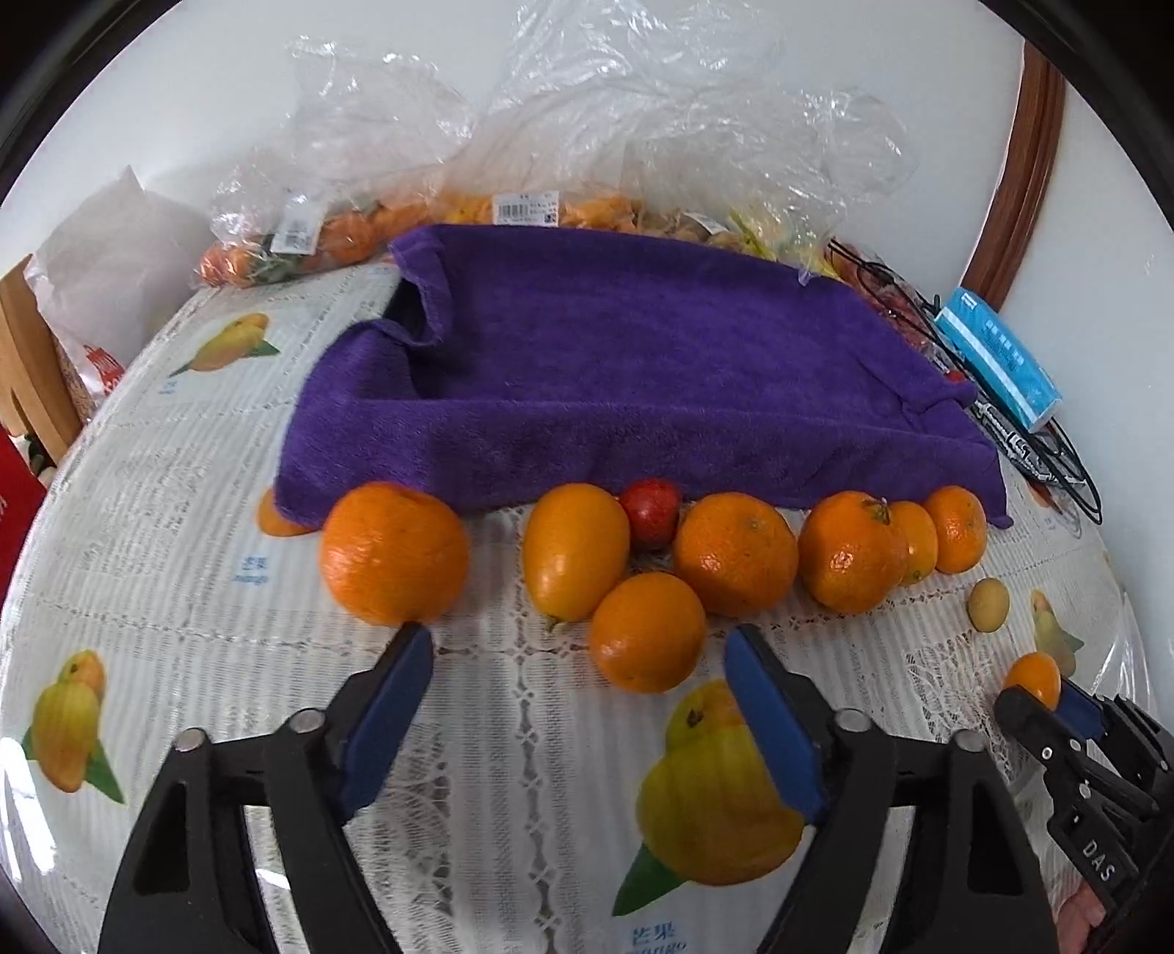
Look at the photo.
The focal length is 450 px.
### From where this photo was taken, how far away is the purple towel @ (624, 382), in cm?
21.0 cm or so.

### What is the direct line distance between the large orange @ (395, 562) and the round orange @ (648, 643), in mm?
Looks like 68 mm.

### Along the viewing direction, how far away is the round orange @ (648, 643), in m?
It's roughly 0.111 m from the lens.

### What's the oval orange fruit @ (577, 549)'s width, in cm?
Just about 3.1 cm.

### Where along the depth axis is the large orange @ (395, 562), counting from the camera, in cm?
Maybe 10.7 cm.

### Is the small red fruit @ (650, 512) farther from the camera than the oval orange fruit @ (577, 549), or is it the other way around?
I think the small red fruit.

